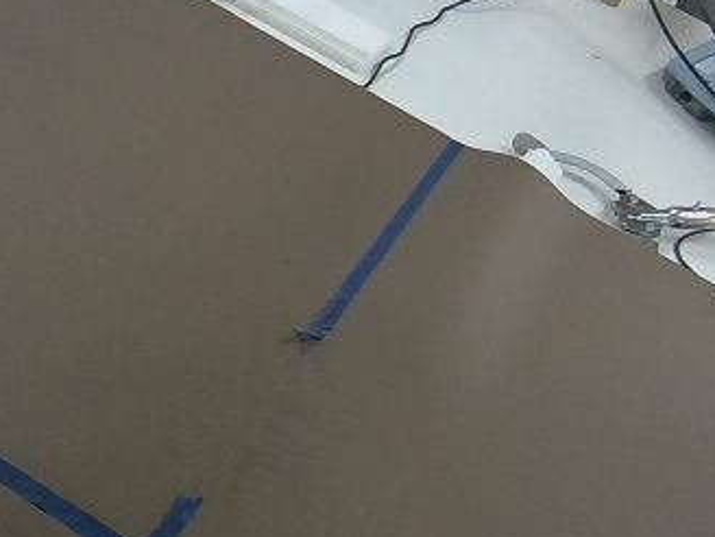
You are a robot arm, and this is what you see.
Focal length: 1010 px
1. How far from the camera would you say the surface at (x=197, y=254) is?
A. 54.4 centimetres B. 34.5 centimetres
A
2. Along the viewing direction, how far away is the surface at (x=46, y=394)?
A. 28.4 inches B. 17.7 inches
B
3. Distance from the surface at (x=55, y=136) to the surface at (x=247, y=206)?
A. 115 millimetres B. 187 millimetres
A
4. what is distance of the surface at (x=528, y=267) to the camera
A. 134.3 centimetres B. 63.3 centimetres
B
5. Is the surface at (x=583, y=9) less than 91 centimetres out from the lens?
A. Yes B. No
B
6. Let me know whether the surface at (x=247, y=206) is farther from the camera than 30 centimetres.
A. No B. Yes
B
